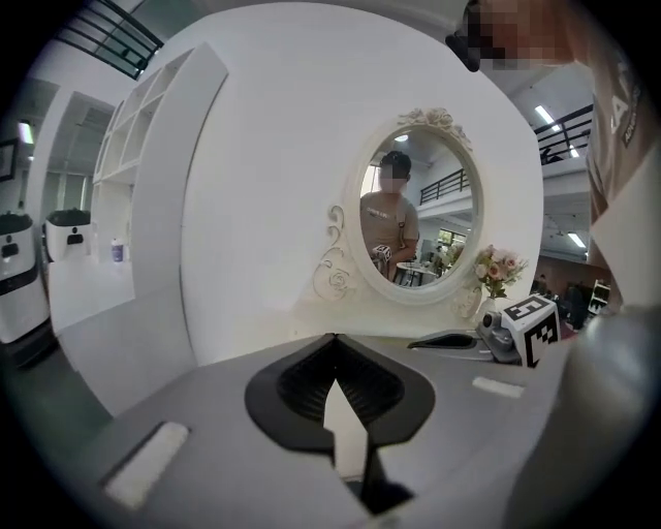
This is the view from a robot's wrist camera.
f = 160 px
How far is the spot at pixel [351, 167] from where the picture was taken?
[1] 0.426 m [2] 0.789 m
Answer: [1]
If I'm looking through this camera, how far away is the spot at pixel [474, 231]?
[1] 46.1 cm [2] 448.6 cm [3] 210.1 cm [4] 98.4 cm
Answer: [1]
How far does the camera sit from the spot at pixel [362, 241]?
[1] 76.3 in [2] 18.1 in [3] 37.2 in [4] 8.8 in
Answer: [2]
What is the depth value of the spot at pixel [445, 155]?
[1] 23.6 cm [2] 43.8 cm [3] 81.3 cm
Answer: [2]
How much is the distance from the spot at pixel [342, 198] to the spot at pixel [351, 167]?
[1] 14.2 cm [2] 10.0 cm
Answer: [2]
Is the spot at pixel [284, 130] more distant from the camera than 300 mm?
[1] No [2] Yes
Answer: [2]
